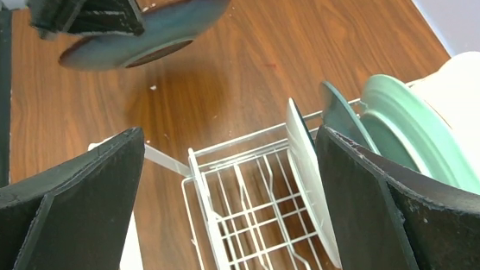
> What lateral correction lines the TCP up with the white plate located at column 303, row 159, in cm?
5.5 right
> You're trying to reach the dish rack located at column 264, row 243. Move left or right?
right
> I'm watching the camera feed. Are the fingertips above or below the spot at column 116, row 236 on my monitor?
above
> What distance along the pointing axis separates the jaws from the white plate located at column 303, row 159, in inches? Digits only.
1.7
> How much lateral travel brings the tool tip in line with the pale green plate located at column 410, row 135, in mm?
144 right
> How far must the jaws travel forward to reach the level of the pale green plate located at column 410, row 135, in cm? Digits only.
6.5
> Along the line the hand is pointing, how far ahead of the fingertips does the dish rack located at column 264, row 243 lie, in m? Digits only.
0.044
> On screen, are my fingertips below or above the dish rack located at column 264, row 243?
above
